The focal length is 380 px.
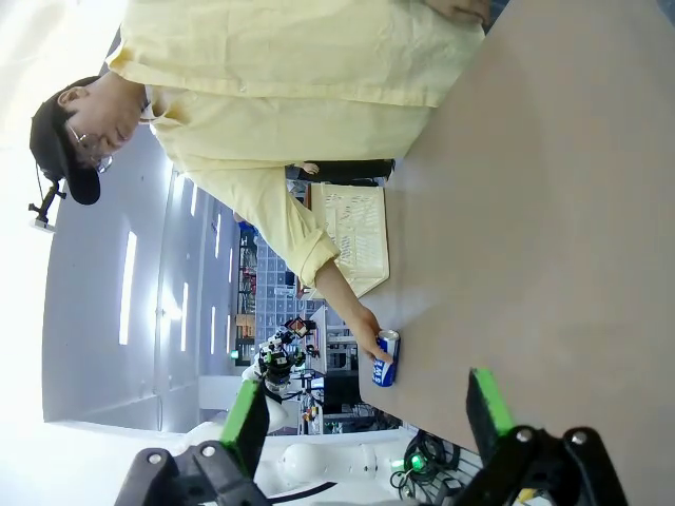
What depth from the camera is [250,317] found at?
5.17m

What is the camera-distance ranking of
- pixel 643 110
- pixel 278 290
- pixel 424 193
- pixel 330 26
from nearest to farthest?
pixel 643 110, pixel 330 26, pixel 424 193, pixel 278 290

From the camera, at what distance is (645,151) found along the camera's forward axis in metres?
0.24

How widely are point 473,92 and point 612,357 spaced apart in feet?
1.61

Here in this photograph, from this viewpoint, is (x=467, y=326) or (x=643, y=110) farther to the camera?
(x=467, y=326)

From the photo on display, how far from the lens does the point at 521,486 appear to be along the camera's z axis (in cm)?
8.4

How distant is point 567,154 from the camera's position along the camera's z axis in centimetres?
36.3

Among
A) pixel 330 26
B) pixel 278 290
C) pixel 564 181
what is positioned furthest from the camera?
pixel 278 290

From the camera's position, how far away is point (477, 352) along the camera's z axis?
598mm

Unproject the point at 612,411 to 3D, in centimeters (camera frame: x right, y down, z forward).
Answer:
(27.4, 14.2, 27.9)

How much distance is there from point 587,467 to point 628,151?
0.33 metres

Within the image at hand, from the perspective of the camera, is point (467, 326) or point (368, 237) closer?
point (467, 326)

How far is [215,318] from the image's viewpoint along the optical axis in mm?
5102

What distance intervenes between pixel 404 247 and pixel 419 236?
0.281 feet

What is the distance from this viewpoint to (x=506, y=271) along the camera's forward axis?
51.4cm

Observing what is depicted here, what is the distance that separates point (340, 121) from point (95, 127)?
18.38 inches

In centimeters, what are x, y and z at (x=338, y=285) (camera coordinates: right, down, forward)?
(2.1, 4.5, 84.6)

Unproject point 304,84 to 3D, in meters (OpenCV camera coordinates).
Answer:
(-0.041, -0.305, 0.602)

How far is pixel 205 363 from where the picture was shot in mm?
5003

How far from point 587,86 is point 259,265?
5088mm

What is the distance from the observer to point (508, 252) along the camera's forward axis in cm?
50.8

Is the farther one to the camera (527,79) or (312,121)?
(312,121)

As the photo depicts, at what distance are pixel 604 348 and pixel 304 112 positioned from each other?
592mm
